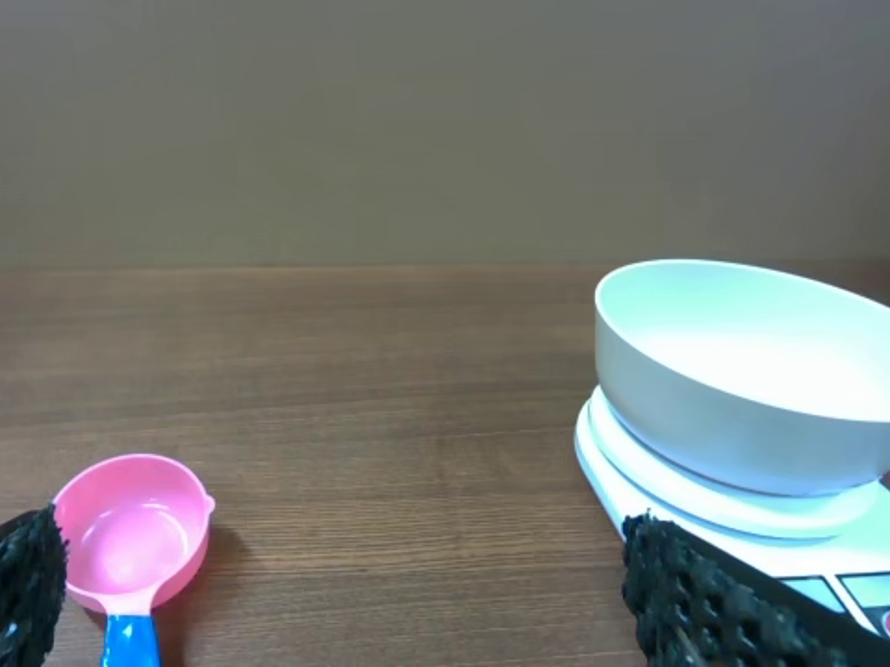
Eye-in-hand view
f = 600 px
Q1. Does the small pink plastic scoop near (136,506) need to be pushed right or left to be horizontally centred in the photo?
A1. Right

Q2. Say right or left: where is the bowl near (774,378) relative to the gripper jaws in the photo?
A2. Right

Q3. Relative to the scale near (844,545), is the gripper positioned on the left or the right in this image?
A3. Left

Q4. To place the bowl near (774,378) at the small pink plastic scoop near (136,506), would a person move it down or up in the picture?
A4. Down

